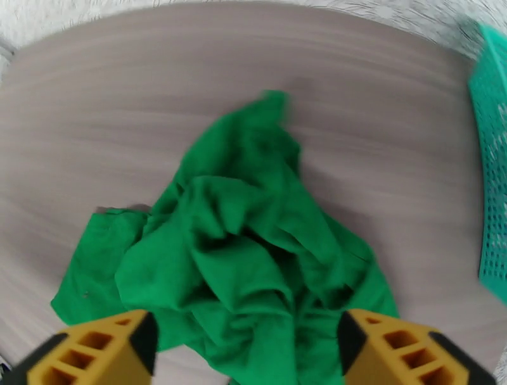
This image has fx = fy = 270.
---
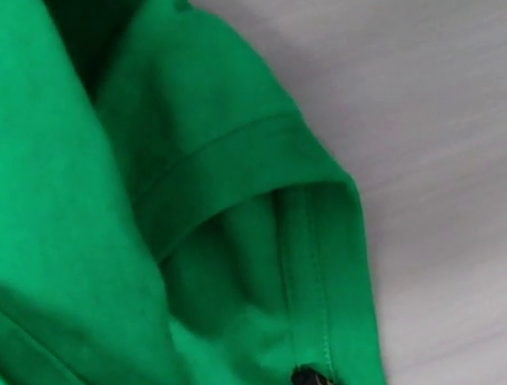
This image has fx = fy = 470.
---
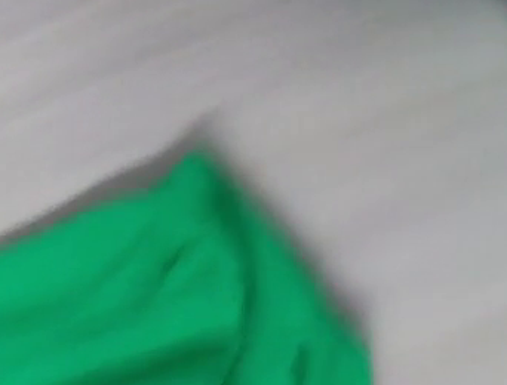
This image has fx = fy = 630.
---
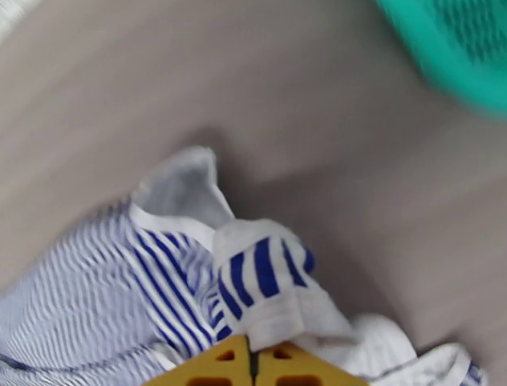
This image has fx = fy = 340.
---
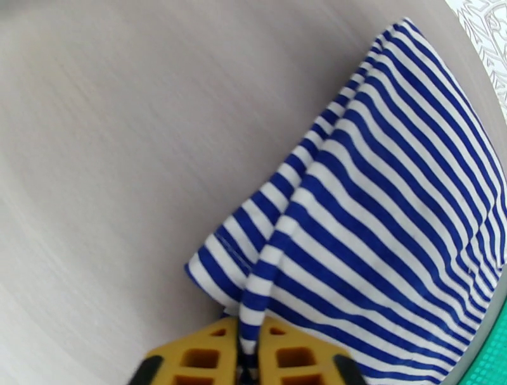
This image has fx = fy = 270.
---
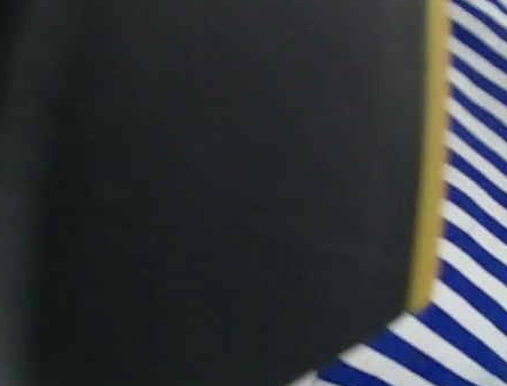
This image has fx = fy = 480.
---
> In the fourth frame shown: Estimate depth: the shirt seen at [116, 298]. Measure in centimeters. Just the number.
24.3
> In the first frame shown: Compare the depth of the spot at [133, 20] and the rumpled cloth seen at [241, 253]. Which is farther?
spot at [133, 20]
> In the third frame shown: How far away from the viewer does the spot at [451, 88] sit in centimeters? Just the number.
20.8
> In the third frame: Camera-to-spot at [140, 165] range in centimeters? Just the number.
21.3
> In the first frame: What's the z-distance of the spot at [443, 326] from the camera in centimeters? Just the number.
21.8
